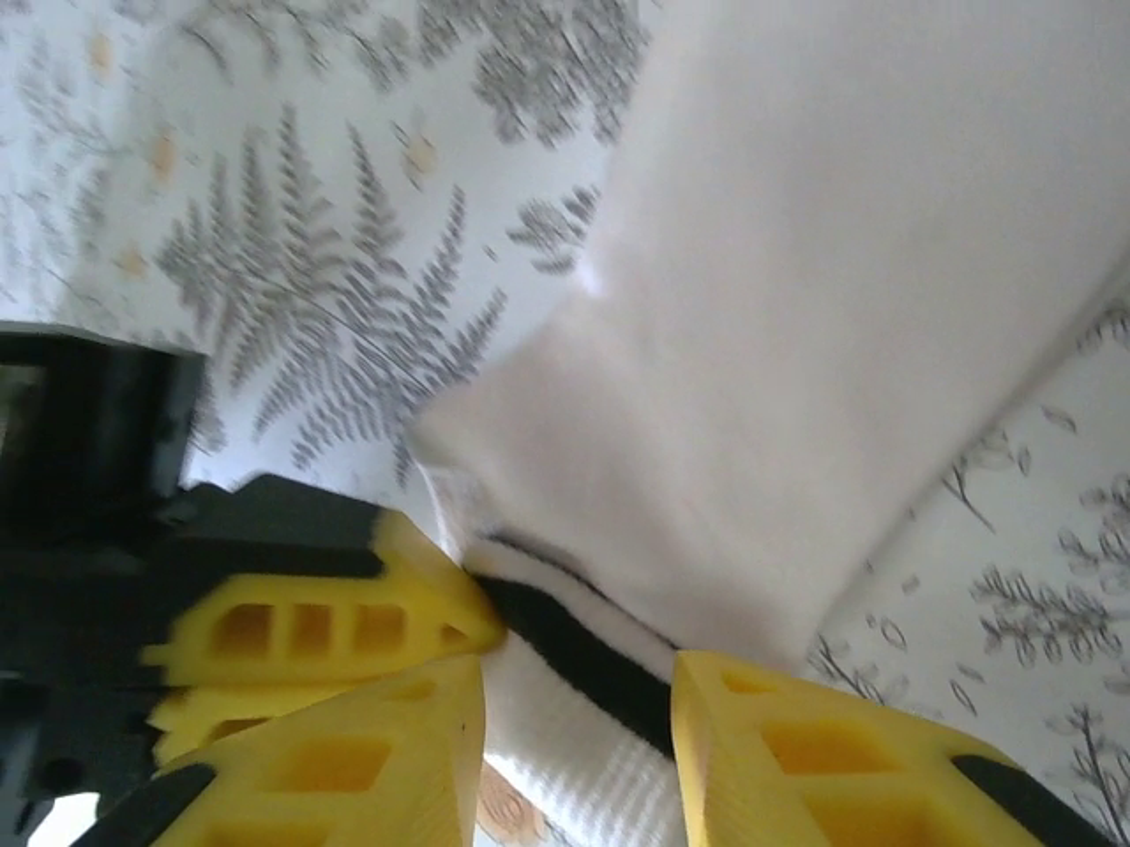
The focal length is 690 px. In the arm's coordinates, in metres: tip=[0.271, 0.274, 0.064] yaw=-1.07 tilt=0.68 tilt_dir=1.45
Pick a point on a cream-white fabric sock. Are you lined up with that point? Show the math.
Cream-white fabric sock: at (866, 210)
Spot straight below the gripper: (721, 585)
Gap right in the picture ≈ 0.027 m
Gap up in the picture ≈ 0.070 m
Picture right, in the arm's axes = (cos(yaw), sin(yaw)) = (cos(-1.07), sin(-1.07)) = (0.480, -0.877)
Picture up, in the arm's axes = (-sin(yaw), cos(yaw)) = (0.877, 0.480)
Move = gap right × picture right + gap up × picture up = 0.027 × (0.480, -0.877) + 0.070 × (0.877, 0.480) = (0.074, 0.010) m
Goal = tip + move = (0.271, 0.274) + (0.074, 0.010) = (0.345, 0.284) m
Distance to move = √(0.074² + 0.010²) = 0.075 m
Lined up (within 0.02 m)? 0.075 ≥ 0.02, so no
